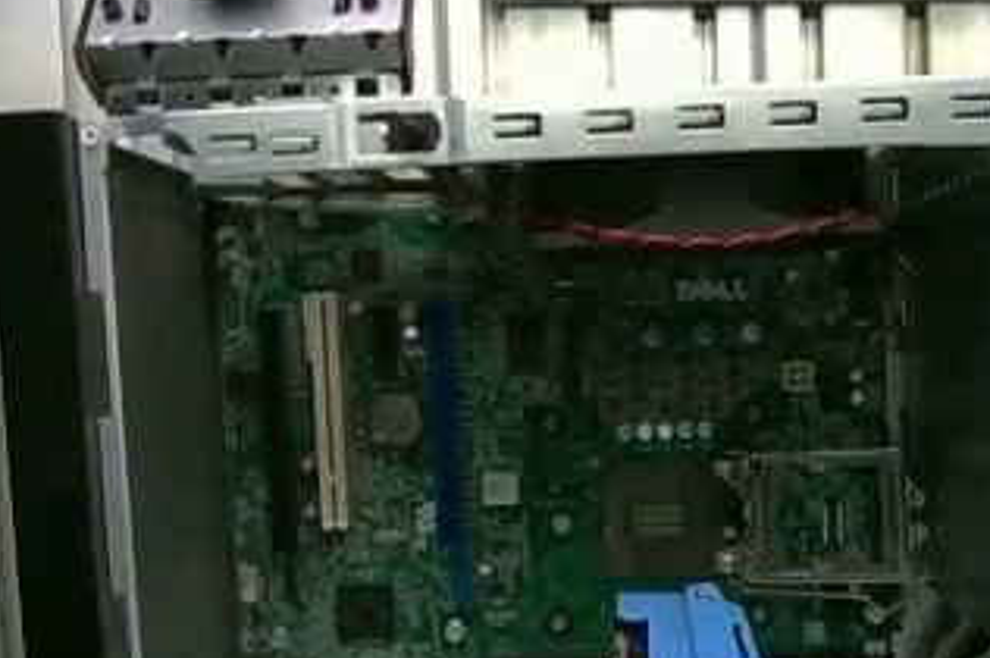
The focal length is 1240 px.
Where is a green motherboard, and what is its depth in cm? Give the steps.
Location: (493, 430)
Endpoints: (236, 528), (899, 482)
Apparent size = sqrt((899 - 236)^2 + (528 - 482)^2) = 665 px
Actual size: about 24.4 cm
Depth = focal length * actual size / apparent size = 1240 * 24.4 / 665 = 45.5 cm
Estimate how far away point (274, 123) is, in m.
0.29
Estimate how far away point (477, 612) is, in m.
0.46
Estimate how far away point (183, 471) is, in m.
0.39
